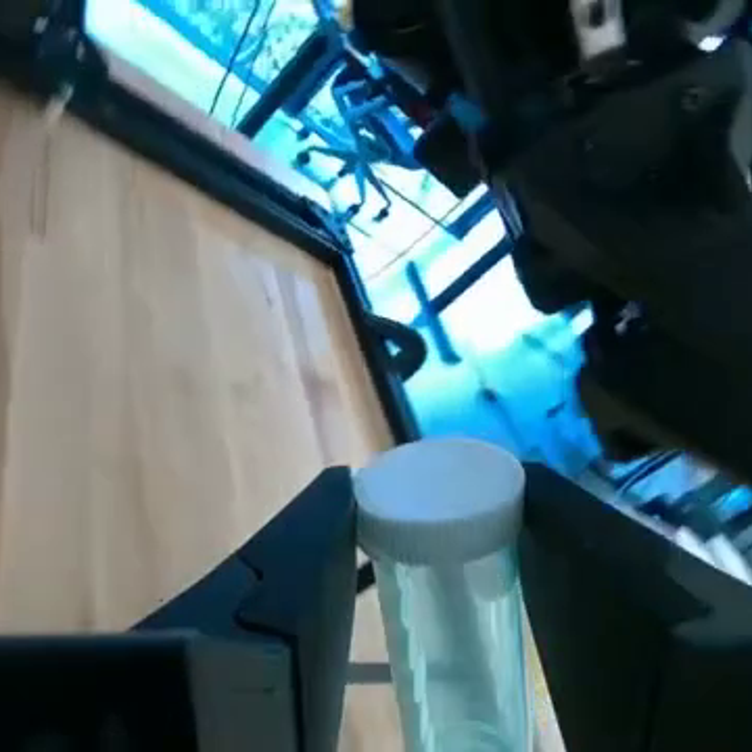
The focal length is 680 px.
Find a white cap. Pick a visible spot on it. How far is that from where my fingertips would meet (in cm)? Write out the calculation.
Where the fingertips would meet: at (443, 491), depth: about 10.9 cm
White cap: at (439, 487), depth: about 9.7 cm
Ahead = object depth - fingertip depth = 9.7 - 10.9 = -1.2 cm
Right of the fingertips: about -0.2 cm
Down from the fingertips: about -0.2 cm
Total distance = sqrt(ahead^2 + right^2 + down^2) = sqrt((-1.2)^2 + (-0.2)^2 + (-0.2)^2) = 1.2 cm
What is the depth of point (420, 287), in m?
3.58
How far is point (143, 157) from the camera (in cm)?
58.5
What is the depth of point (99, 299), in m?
0.43
